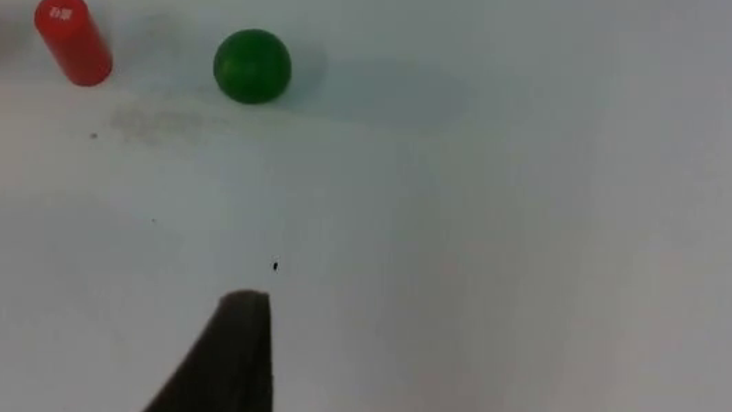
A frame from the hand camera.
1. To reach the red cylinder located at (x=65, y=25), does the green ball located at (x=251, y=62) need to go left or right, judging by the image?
left
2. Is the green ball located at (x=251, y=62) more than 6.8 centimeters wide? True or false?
false
